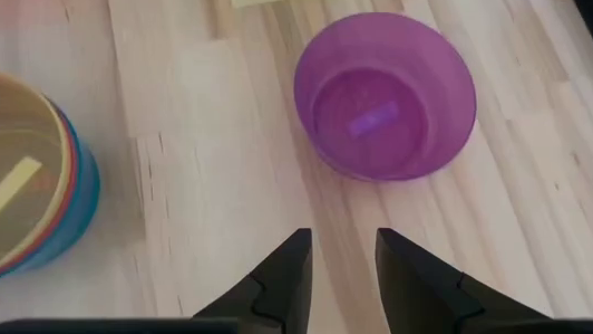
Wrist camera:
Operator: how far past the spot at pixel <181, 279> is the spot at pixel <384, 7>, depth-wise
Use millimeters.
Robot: 72
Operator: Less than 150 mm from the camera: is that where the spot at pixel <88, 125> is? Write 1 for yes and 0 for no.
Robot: 0
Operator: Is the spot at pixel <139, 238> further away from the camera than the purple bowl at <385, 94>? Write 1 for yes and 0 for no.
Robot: 0
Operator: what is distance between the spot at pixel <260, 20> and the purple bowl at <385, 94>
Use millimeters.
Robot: 117
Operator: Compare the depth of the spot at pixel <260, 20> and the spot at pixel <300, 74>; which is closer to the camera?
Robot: spot at pixel <300, 74>
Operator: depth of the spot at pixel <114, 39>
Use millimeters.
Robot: 284
